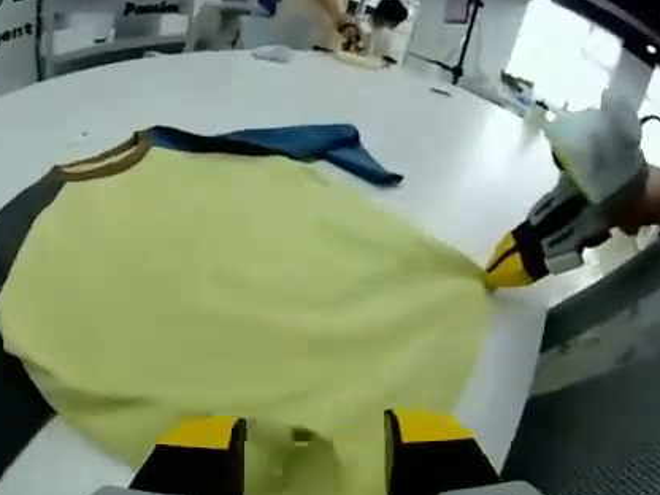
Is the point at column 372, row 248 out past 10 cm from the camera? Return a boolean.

true

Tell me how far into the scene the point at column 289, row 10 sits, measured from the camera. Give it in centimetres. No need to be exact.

138 cm

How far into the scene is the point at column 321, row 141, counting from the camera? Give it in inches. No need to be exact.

17 in

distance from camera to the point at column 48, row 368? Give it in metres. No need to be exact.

0.14 m

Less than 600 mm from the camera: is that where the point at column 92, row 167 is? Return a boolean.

true

